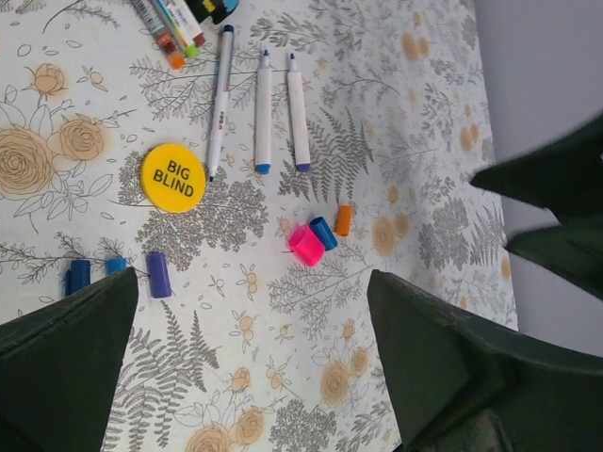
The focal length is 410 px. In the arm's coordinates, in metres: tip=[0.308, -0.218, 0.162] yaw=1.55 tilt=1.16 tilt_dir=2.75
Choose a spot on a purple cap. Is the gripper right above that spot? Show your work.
Purple cap: at (155, 259)
Spot straight below the gripper: (108, 285)
Gap right in the picture ≈ 0.029 m
Gap up in the picture ≈ 0.018 m
Picture right, in the arm's axes = (cos(yaw), sin(yaw)) = (cos(1.55), sin(1.55)) = (0.021, 1.000)
Picture up, in the arm's axes = (-sin(yaw), cos(yaw)) = (-1.000, 0.021)
Move = gap right × picture right + gap up × picture up = 0.029 × (0.021, 1.000) + 0.018 × (-1.000, 0.021) = (-0.017, 0.029) m
New position = tip + move = (0.308, -0.218) + (-0.017, 0.029) = (0.291, -0.189) m
Distance to move = √((-0.017)² + 0.029²) = 0.034 m
Lined up (within 0.02 m)? 0.034 ≥ 0.02, so no
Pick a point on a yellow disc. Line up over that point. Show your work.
Yellow disc: at (172, 171)
Spot straight below the gripper: (108, 285)
Gap right in the picture ≈ 0.038 m
Gap up in the picture ≈ 0.081 m
Picture right, in the arm's axes = (cos(yaw), sin(yaw)) = (cos(1.55), sin(1.55)) = (0.021, 1.000)
Picture up, in the arm's axes = (-sin(yaw), cos(yaw)) = (-1.000, 0.021)
Move = gap right × picture right + gap up × picture up = 0.038 × (0.021, 1.000) + 0.081 × (-1.000, 0.021) = (-0.080, 0.040) m
New position = tip + move = (0.308, -0.218) + (-0.080, 0.040) = (0.228, -0.178) m
Distance to move = √((-0.080)² + 0.040²) = 0.089 m
Lined up before the move (within 0.02 m)? 0.089 ≥ 0.02, so no
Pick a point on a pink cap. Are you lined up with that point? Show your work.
Pink cap: at (305, 244)
Spot straight below the gripper: (108, 285)
Gap right in the picture ≈ 0.166 m
Gap up in the picture ≈ 0.038 m
Picture right, in the arm's axes = (cos(yaw), sin(yaw)) = (cos(1.55), sin(1.55)) = (0.021, 1.000)
Picture up, in the arm's axes = (-sin(yaw), cos(yaw)) = (-1.000, 0.021)
Move = gap right × picture right + gap up × picture up = 0.166 × (0.021, 1.000) + 0.038 × (-1.000, 0.021) = (-0.035, 0.167) m
New position = tip + move = (0.308, -0.218) + (-0.035, 0.167) = (0.273, -0.051) m
Distance to move = √((-0.035)² + 0.167²) = 0.171 m
Lined up (within 0.02 m)? 0.171 ≥ 0.02, so no
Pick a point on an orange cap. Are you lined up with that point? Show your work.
Orange cap: at (344, 212)
Spot straight below the gripper: (108, 285)
Gap right in the picture ≈ 0.229 m
Gap up in the picture ≈ 0.076 m
Picture right, in the arm's axes = (cos(yaw), sin(yaw)) = (cos(1.55), sin(1.55)) = (0.021, 1.000)
Picture up, in the arm's axes = (-sin(yaw), cos(yaw)) = (-1.000, 0.021)
Move = gap right × picture right + gap up × picture up = 0.229 × (0.021, 1.000) + 0.076 × (-1.000, 0.021) = (-0.071, 0.231) m
New position = tip + move = (0.308, -0.218) + (-0.071, 0.231) = (0.237, 0.013) m
Distance to move = √((-0.071)² + 0.231²) = 0.242 m
Lined up (within 0.02 m)? 0.242 ≥ 0.02, so no
